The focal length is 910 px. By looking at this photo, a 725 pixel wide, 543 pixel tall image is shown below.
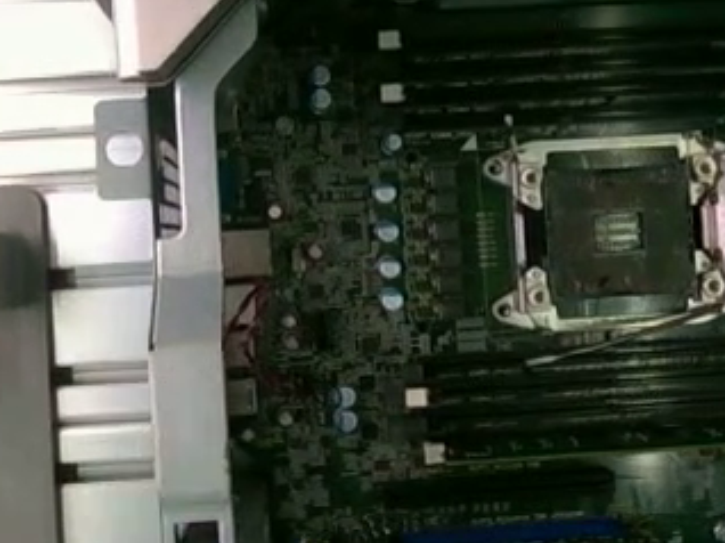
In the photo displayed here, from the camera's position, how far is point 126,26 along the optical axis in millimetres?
204

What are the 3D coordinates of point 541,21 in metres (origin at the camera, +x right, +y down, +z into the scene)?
(0.070, -0.099, 0.358)

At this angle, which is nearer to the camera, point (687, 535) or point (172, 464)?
point (172, 464)

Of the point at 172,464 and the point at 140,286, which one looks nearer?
the point at 172,464

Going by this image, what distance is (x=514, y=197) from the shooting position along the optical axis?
35.6 cm

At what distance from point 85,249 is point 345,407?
124 millimetres

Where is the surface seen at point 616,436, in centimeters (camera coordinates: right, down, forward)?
(9.8, 6.4, 36.5)

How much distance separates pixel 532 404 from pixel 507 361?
0.77 inches

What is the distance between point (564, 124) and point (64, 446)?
0.785ft

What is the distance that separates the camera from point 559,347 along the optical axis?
0.36 m

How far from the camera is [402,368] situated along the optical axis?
358mm

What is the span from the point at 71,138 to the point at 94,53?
3.6 centimetres

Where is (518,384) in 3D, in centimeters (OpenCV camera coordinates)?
(6.0, 4.4, 36.1)

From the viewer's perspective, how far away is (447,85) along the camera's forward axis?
35.4cm

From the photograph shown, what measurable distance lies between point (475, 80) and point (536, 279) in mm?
81

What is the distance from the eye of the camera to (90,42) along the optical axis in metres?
0.36

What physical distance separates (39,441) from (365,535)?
135 millimetres

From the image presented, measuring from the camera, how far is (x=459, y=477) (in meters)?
0.36

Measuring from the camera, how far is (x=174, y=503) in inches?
7.98

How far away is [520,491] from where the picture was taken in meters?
0.36
